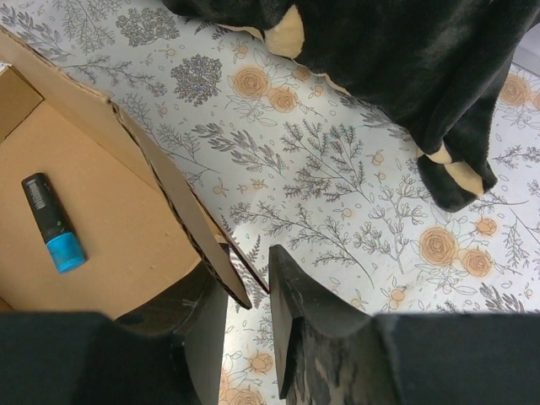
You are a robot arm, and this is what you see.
Suppose the photo fades out column by column, beginning on the right. Is the cardboard near x=40, y=124 gone before the middle of the picture? Format: JSON -> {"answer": "no"}
Suppose the planner mirrors the frame horizontally. Which side, left or right, holds the cardboard near x=40, y=124? Format: JSON -> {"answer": "right"}
